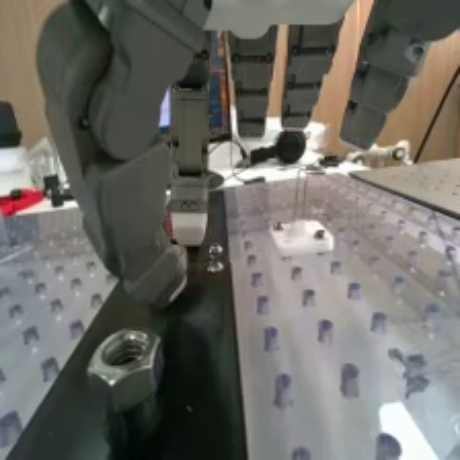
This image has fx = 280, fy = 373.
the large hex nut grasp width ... 2 cm
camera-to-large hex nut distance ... 8 cm
